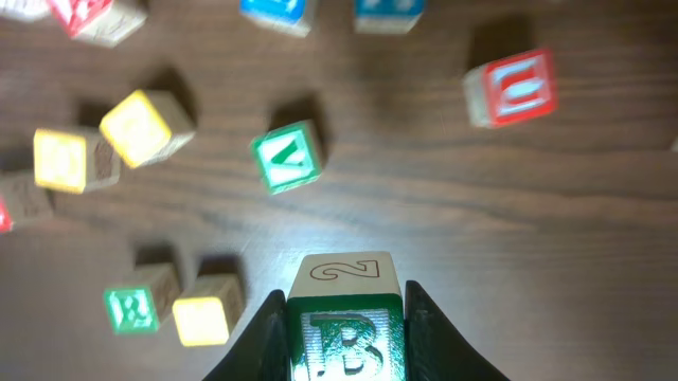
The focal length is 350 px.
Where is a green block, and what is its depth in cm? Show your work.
Pixel: (286, 149)
Endpoints: (279, 129), (299, 185)
Span in the image = √((299 - 279)² + (185 - 129)²) = 59 px
Physical span ≈ 3.1 cm
Distance from the camera = focal length · physical span / span in the image = 350 · 3.1 / 59 = 18.4 cm
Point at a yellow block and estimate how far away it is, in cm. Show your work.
Pixel: (135, 130)
Endpoints: (117, 106), (155, 153)
Span in the image = √((155 - 117)² + (153 - 106)²) = 60 px
Physical span ≈ 3.1 cm
Distance from the camera = focal length · physical span / span in the image = 350 · 3.1 / 60 = 18.1 cm
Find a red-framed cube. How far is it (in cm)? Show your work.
Pixel: (510, 85)
Endpoints: (503, 59), (520, 120)
Span in the image = √((520 - 503)² + (120 - 59)²) = 63 px
Physical span ≈ 3.0 cm
Distance from the camera = focal length · physical span / span in the image = 350 · 3.0 / 63 = 16.7 cm
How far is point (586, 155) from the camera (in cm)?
19.6
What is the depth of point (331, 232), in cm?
21.9
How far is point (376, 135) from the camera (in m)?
0.20
